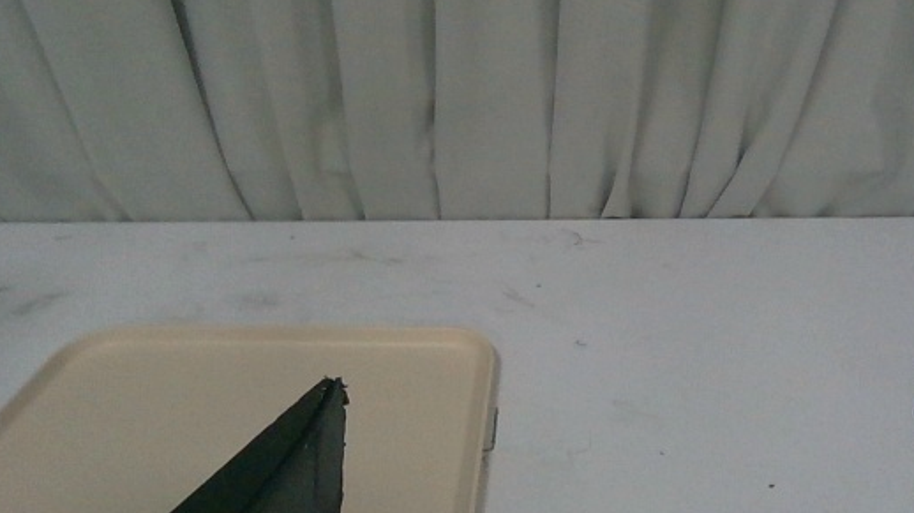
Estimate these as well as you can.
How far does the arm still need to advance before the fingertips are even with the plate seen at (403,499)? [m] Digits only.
0.184

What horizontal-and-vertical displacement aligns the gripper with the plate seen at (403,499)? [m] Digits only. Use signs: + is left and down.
(0.088, 0.257)

